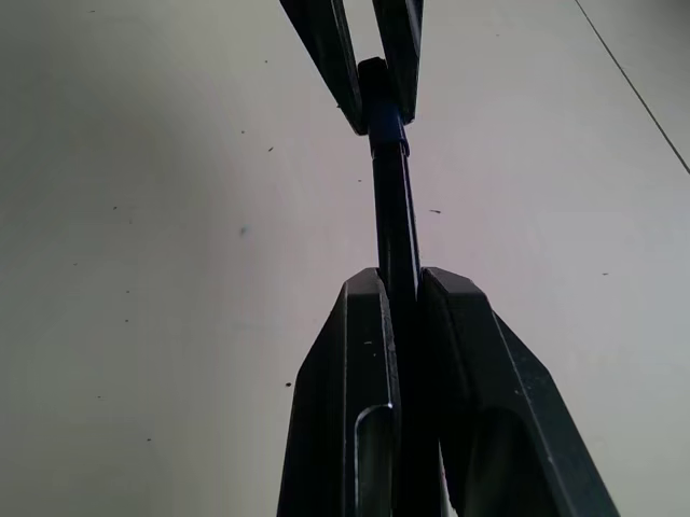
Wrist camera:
What is the distance between the marker located at (392, 205) and the spot at (397, 149), measured point to point? I need it in cm.
~1.6 centimetres.

What is the distance between the spot at (680, 205) and the spot at (684, 368), measured point to point? I need it in cm.
~8.7 centimetres.

What is the distance between the spot at (347, 74) and the spot at (135, 321), measured point to point? I need it in cm.
~12.0 centimetres.

